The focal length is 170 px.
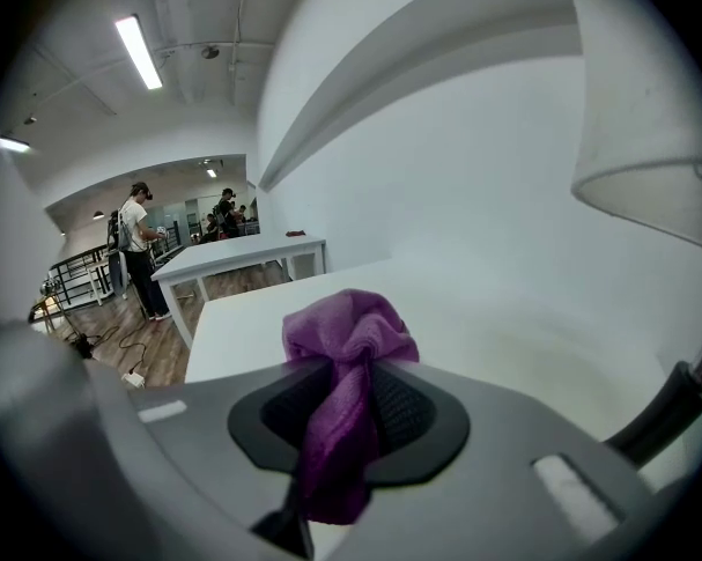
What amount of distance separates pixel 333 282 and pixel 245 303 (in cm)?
20.3

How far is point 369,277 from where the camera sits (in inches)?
17.73

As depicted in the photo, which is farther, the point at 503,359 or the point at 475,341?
the point at 475,341

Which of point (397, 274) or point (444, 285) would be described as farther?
point (397, 274)

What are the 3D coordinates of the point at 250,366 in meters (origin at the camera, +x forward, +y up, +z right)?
(0.193, -0.110, -0.127)

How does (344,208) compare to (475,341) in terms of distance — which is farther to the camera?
(344,208)

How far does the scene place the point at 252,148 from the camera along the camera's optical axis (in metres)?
2.285

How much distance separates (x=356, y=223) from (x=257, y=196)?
8.877 ft

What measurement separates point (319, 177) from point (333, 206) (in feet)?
0.819

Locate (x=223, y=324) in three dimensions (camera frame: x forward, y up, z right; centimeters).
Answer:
(26.6, -8.0, -22.4)

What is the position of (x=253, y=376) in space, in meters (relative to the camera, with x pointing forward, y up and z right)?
(0.070, -0.045, -0.045)

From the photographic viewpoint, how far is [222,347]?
0.712 ft

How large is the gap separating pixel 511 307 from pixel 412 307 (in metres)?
0.215

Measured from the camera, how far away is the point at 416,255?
0.509 meters

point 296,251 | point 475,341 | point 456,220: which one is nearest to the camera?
point 475,341

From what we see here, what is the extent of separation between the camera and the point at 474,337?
22.4cm

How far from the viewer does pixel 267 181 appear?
206.0 cm

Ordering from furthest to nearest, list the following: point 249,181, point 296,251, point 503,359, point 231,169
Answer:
point 231,169, point 249,181, point 296,251, point 503,359

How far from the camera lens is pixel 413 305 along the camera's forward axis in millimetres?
317

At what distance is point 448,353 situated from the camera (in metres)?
0.205

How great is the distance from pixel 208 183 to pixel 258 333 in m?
4.542

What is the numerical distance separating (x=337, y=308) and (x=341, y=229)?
79.7 cm

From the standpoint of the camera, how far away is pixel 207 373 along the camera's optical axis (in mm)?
172
